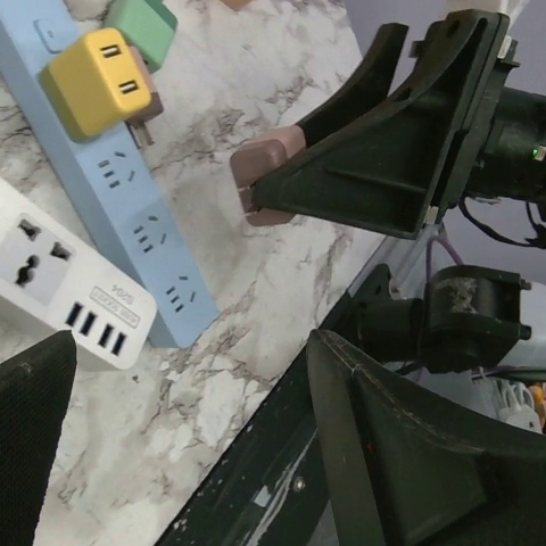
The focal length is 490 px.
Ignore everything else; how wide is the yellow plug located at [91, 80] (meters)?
0.048m
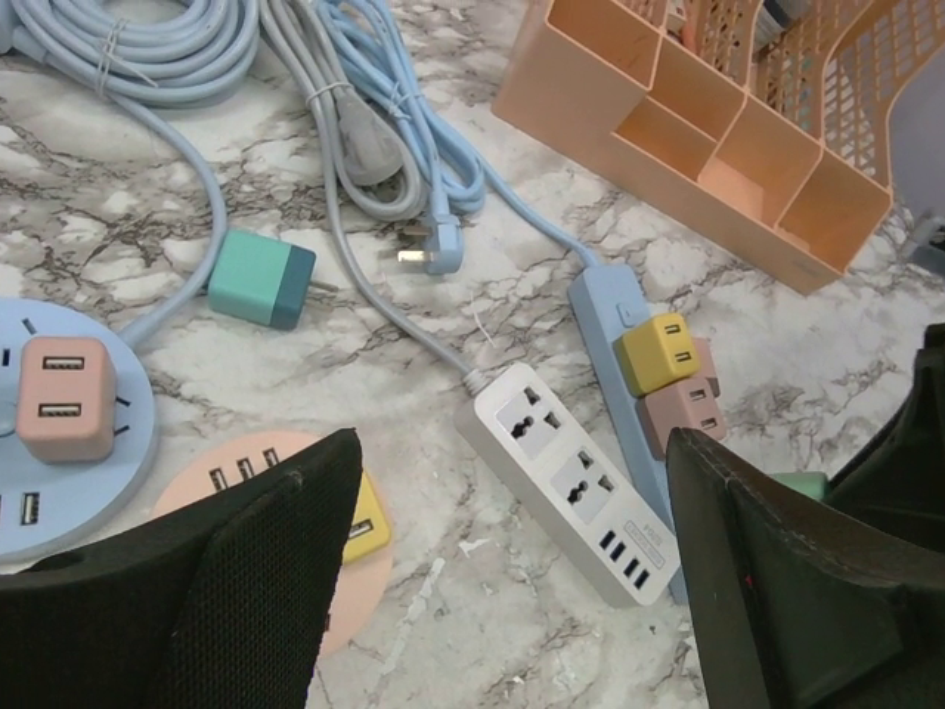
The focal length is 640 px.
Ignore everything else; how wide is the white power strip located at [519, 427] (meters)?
0.055m
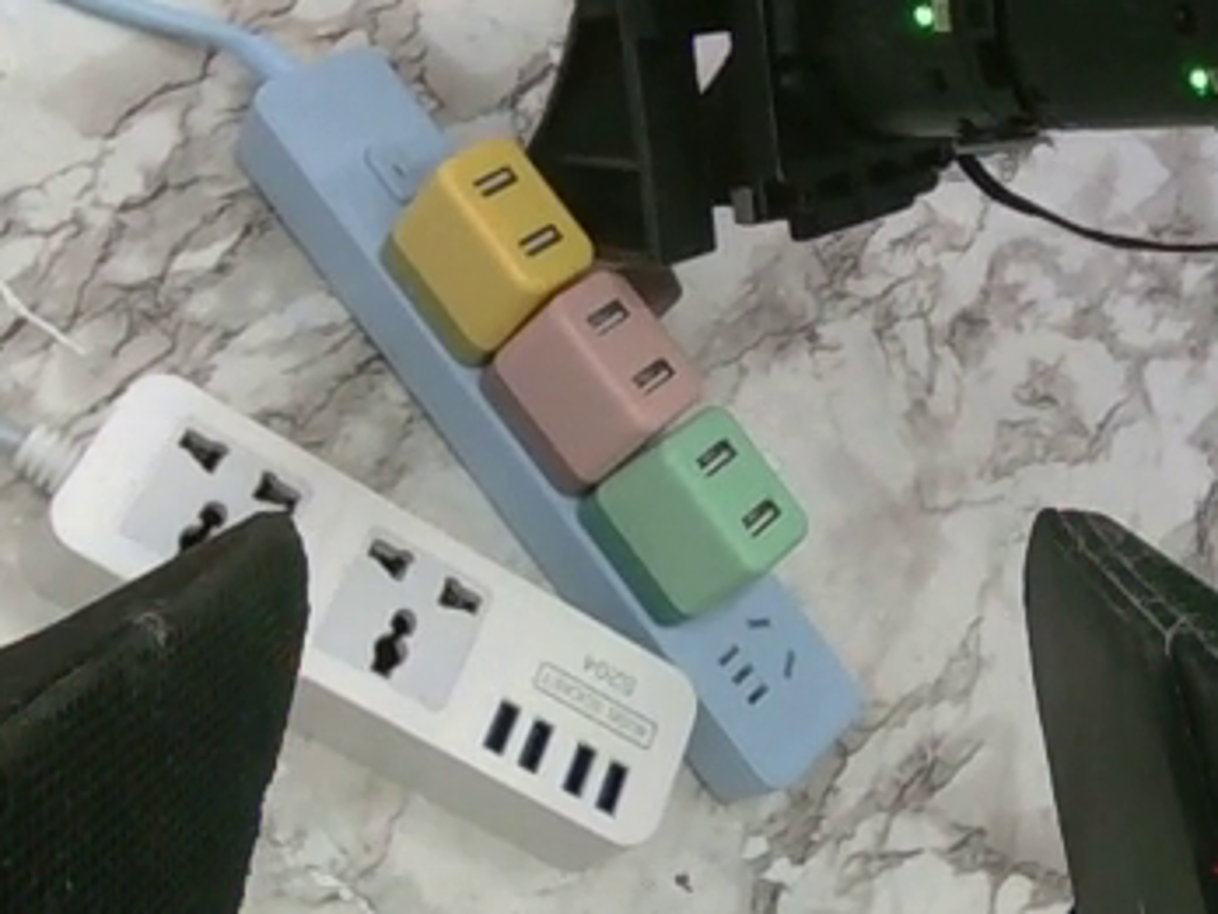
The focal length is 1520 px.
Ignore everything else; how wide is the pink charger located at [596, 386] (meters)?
0.047m
